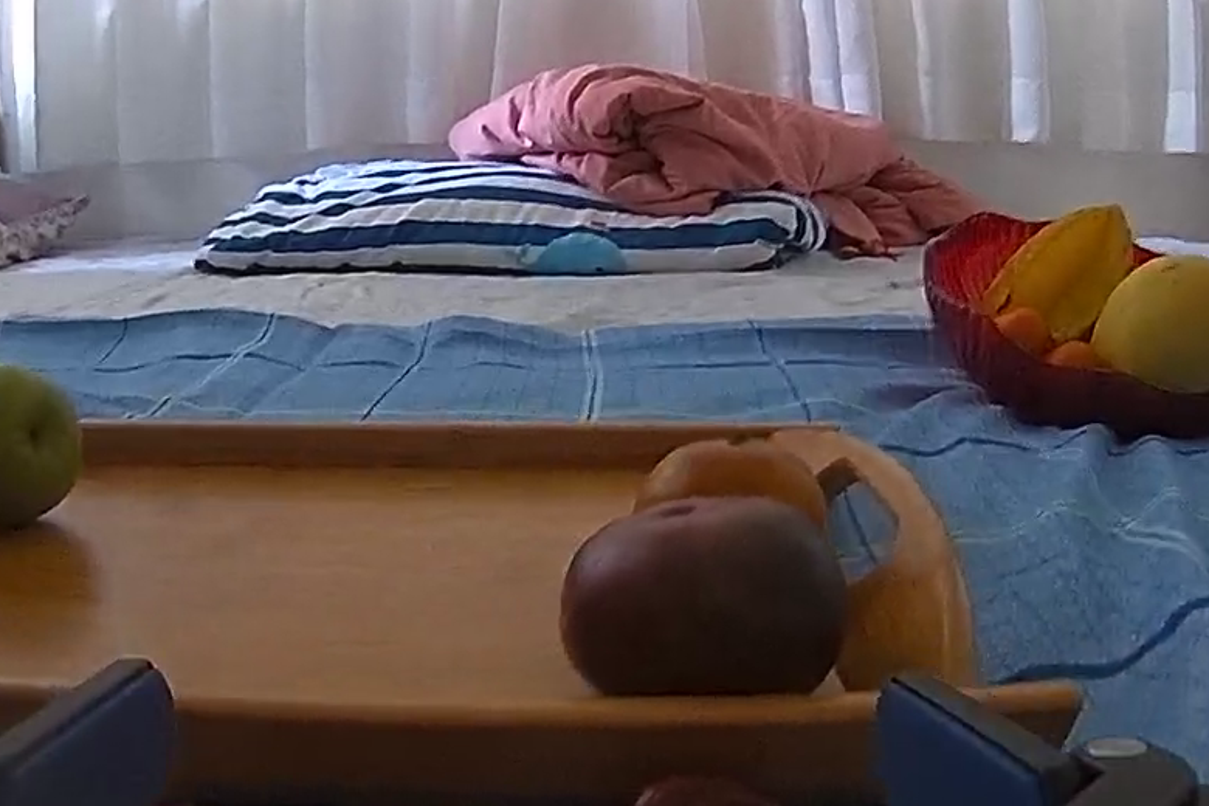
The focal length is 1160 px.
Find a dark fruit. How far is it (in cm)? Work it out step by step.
Pixel: (692, 594)
Edges: (561, 598), (846, 594)
Size in the image = sqrt((846 - 561)^2 + (598 - 594)^2) = 285 px
Physical size ≈ 6.3 cm
Depth = focal length * physical size / size in the image = 1160 * 6.3 / 285 = 25.6 cm
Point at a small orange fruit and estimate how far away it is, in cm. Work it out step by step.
Pixel: (752, 467)
Edges: (652, 471), (820, 486)
Size in the image = sqrt((820 - 652)^2 + (486 - 471)^2) = 169 px
Physical size ≈ 4.7 cm
Depth = focal length * physical size / size in the image = 1160 * 4.7 / 169 = 32.3 cm
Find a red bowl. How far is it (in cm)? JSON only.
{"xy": [1062, 397], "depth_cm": 54.3}
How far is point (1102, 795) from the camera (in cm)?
7.8
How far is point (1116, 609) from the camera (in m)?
0.307
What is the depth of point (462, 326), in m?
0.756
